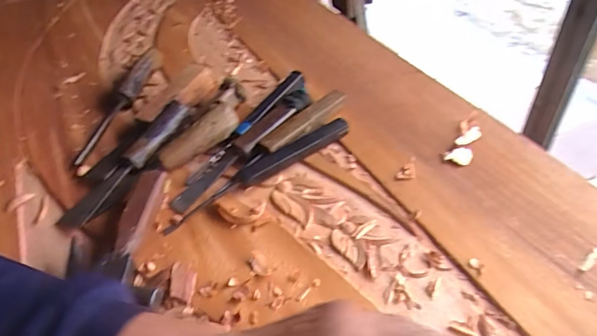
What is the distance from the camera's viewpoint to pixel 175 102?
21.15 inches

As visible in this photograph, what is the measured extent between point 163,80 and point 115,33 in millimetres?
219

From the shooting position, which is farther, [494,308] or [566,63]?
[566,63]

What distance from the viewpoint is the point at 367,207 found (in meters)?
0.452

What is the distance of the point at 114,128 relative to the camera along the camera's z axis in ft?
1.856

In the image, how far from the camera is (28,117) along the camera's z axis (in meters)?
0.590

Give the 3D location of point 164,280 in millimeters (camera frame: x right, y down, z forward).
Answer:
(-123, 103, 395)

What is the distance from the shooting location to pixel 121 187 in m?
0.482

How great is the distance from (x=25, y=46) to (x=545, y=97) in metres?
1.383

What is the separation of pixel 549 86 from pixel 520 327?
1.203 metres

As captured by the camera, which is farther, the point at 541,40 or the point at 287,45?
the point at 541,40

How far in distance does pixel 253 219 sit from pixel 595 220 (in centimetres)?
33.0

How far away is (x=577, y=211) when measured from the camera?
420 millimetres

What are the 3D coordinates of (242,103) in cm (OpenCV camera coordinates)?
(-7.5, -8.6, 57.9)

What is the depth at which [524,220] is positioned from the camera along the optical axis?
0.421 m

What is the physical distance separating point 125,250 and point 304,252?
0.169 meters

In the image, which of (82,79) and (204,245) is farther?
(82,79)

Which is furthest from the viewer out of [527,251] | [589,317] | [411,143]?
[411,143]

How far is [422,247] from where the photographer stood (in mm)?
408

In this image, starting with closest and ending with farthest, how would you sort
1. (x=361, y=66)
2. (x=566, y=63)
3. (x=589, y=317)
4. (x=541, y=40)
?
(x=589, y=317), (x=361, y=66), (x=566, y=63), (x=541, y=40)

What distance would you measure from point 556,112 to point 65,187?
1420mm

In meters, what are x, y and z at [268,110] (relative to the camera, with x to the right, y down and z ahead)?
(-0.038, -0.072, 0.545)

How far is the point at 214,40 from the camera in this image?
735 millimetres
